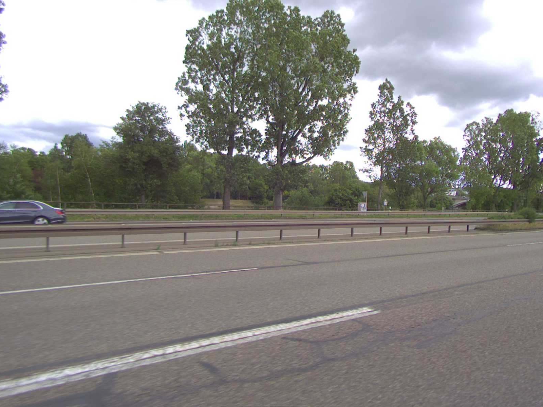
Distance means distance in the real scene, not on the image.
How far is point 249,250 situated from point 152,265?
10.6 feet

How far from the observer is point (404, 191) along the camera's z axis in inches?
2123

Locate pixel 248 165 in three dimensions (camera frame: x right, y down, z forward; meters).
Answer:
(-2.61, -4.21, 38.76)

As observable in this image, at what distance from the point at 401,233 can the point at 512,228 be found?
36.1 feet

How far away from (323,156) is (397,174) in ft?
51.7

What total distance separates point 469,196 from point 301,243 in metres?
66.9

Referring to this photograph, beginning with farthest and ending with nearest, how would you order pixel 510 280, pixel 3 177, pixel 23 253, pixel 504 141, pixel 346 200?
pixel 504 141 → pixel 346 200 → pixel 3 177 → pixel 23 253 → pixel 510 280

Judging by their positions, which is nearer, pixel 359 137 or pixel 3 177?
pixel 3 177

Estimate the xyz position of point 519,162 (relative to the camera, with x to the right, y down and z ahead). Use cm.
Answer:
(5070, -799, 6737)

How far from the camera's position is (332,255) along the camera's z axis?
31.2 ft

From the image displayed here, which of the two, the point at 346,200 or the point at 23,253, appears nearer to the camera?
the point at 23,253

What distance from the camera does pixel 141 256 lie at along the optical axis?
8.66 metres

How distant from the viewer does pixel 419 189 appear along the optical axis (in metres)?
59.5

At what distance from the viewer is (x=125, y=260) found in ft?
26.4

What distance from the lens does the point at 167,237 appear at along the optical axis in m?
12.8

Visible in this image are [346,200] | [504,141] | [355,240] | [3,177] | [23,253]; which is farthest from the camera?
[504,141]

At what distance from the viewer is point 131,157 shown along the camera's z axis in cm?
2992

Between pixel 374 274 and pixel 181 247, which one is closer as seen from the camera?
pixel 374 274

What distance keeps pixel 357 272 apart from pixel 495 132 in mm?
78181

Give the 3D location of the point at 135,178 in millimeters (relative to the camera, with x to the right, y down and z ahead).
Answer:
(-13190, -2356, 32590)

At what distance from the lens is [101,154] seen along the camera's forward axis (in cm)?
3612

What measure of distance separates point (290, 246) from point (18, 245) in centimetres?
818

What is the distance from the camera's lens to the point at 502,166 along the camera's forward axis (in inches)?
2663
